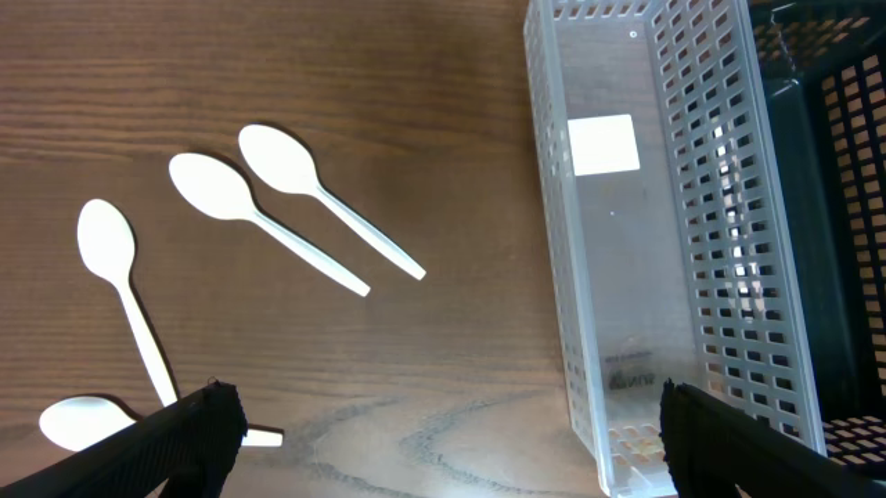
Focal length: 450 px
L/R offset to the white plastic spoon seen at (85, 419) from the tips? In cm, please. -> left 25.3 cm
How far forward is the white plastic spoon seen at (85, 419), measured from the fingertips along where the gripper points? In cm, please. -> 15.6 cm
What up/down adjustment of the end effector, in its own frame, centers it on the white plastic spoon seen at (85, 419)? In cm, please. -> down 17.2 cm
